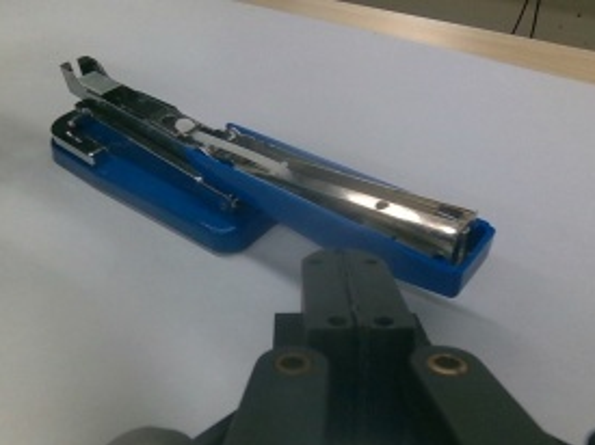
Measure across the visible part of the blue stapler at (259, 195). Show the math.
Actual size ≈ 4.4 cm
Endpoints: (237, 251), (281, 143)
Size in pixels = √((281 − 237)² + (251 − 143)²) = 117 px
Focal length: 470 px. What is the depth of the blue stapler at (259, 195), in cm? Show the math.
Distance from the camera = focal length × actual size / size in pixels = 470 × 4.4 / 117 = 17.7 cm
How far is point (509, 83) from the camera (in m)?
0.268
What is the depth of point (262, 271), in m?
0.177
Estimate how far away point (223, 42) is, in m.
0.336
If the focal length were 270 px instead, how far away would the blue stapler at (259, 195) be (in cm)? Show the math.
Distance from the camera = focal length × actual size / size in pixels = 270 × 4.4 / 117 = 10.2 cm
